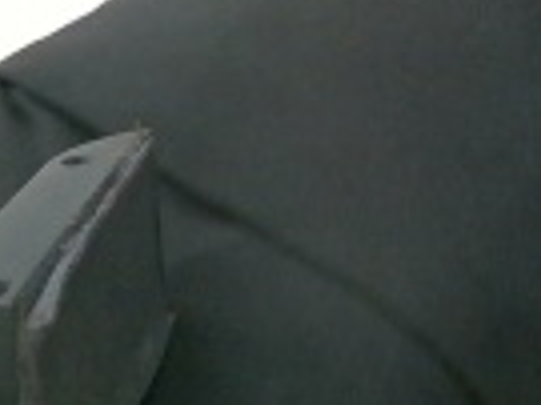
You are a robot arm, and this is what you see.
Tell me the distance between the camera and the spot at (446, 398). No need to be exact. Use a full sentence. The distance between the camera and the spot at (446, 398) comes out to 13 centimeters.
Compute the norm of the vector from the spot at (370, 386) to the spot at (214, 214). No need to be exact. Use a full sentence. The spot at (370, 386) and the spot at (214, 214) sit about 4 centimeters from each other.
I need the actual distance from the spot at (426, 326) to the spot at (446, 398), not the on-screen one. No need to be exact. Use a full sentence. The actual distance between the spot at (426, 326) and the spot at (446, 398) is close to 1 centimeter.
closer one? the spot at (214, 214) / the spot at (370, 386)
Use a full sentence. When the spot at (214, 214) and the spot at (370, 386) are compared by distance to the camera, the closer is the spot at (370, 386).
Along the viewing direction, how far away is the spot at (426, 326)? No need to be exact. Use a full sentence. The distance between the camera and the spot at (426, 326) comes out to 13 centimeters.
